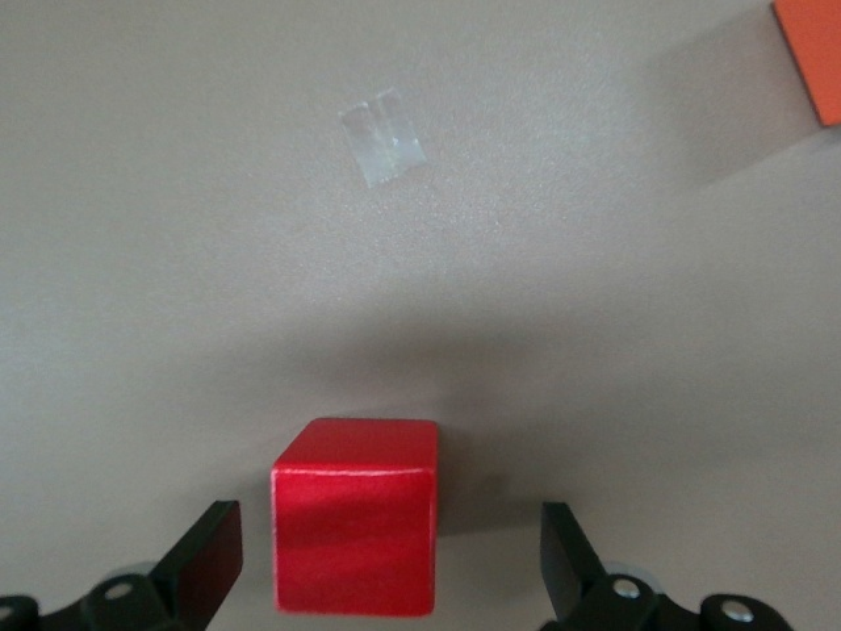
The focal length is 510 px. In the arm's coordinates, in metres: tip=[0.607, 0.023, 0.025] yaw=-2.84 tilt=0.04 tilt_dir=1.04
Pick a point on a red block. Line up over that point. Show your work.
Red block: at (355, 483)
Where the gripper would land: (392, 513)
Offset right in the picture ≈ -0.009 m
Offset up in the picture ≈ 0.018 m
Picture right, in the arm's axes = (cos(yaw), sin(yaw)) = (cos(-2.84), sin(-2.84)) = (-0.955, -0.297)
Picture up, in the arm's axes = (-sin(yaw), cos(yaw)) = (0.297, -0.955)
Move = offset right × picture right + offset up × picture up = -0.009 × (-0.955, -0.297) + 0.018 × (0.297, -0.955) = (0.014, -0.015) m
New position = tip + move = (0.607, 0.023) + (0.014, -0.015) = (0.621, 0.008) m
Length of the move = √(0.014² + (-0.015)²) = 0.021 m
Lined up to begin with (within 0.02 m)? 0.021 ≥ 0.02, so no
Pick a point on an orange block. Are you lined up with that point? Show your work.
Orange block: at (810, 23)
Where the gripper would land: (392, 513)
Offset right in the picture ≈ 0.141 m
Offset up in the picture ≈ 0.157 m
Picture right, in the arm's axes = (cos(yaw), sin(yaw)) = (cos(-2.84), sin(-2.84)) = (-0.955, -0.297)
Picture up, in the arm's axes = (-sin(yaw), cos(yaw)) = (0.297, -0.955)
Move = offset right × picture right + offset up × picture up = 0.141 × (-0.955, -0.297) + 0.157 × (0.297, -0.955) = (-0.088, -0.192) m
New position = tip + move = (0.607, 0.023) + (-0.088, -0.192) = (0.519, -0.169) m
Length of the move = √((-0.088)² + (-0.192)²) = 0.211 m
Lined up (within 0.02 m)? 0.211 ≥ 0.02, so no
